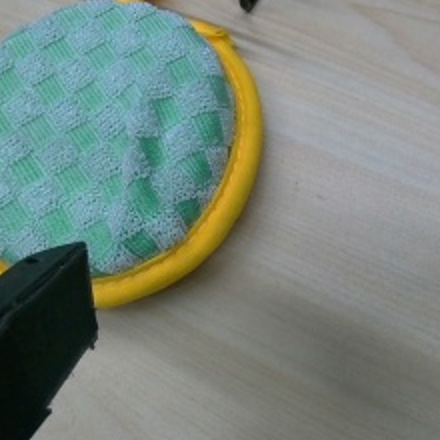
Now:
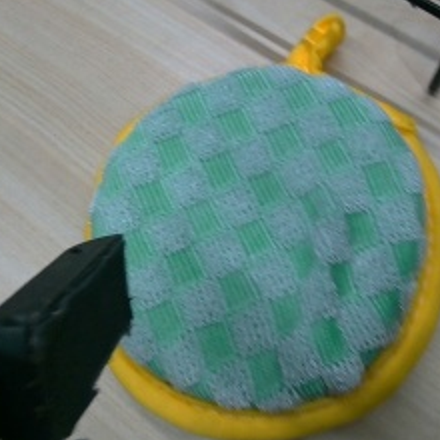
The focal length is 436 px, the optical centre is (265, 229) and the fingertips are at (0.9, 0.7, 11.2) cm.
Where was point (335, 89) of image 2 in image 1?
[142, 8]
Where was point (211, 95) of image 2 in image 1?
[36, 30]
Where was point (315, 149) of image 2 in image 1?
[126, 57]
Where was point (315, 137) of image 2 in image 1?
[126, 48]
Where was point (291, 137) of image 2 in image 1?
[107, 52]
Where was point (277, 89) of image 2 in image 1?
[93, 17]
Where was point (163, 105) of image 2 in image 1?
out of view
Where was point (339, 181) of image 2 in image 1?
[146, 77]
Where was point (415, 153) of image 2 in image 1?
[221, 51]
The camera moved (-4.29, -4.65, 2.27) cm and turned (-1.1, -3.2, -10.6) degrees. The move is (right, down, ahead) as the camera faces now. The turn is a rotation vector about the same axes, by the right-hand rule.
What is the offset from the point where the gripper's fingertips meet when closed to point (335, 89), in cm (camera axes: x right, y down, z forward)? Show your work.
In image 1: (142, 8)
Lens distortion: small
Without the rotation = (142, 8) rotated by (1.1, 3.2, 10.6) degrees = (210, -17)
Parallax in x = 210 - 335 = -125 px
Pixels from centre = 210 - 265 = -55 px
Depth = (focal length × move right - pixels from centre × move ahead) / parallax = (436 × (-4.29) - (-55) × 2.27) / (-125) = (-1870.44 - (-124.85)) / (-125) = -1745.59 / (-125) = 14.0 cm
Right of the camera = (x - centre x) × depth / focal length = (335 - 265) × 14.0 / 436 = 2.2 cm
Down from the camera = (y - centre y) × depth / focal length = (89 - 229) × 14.0 / 436 = -4.5 cm
From the fingertips = (right, down, depth) - fingertips = (2.2, -4.5, 14.0) - (0.9, 0.7, 11.2) = (1.3, -5.2, 2.8) cm
Between the fingers? no
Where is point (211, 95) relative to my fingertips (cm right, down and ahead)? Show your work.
In image 1: (36, 30)
Lens distortion: small
Without the rotation = (36, 30) rotated by (1.1, 3.2, 10.6) degrees = (104, -11)
Parallax in x = 104 - 211 = -107 px
Pixels from centre = 104 - 265 = -161 px
Depth = (focal length × move right - pixels from centre × move ahead) / parallax = (436 × (-4.29) - (-161) × 2.27) / (-107) = (-1870.44 - (-365.47)) / (-107) = -1504.97 / (-107) = 14.1 cm
Right of the camera = (x - centre x) × depth / focal length = (211 - 265) × 14.1 / 436 = -1.7 cm
Down from the camera = (y - centre y) × depth / focal length = (95 - 229) × 14.1 / 436 = -4.3 cm
From the fingertips = (right, down, depth) - fingertips = (-1.7, -4.3, 14.1) - (0.9, 0.7, 11.2) = (-2.6, -5.0, 2.9) cm
Between the fingers? no
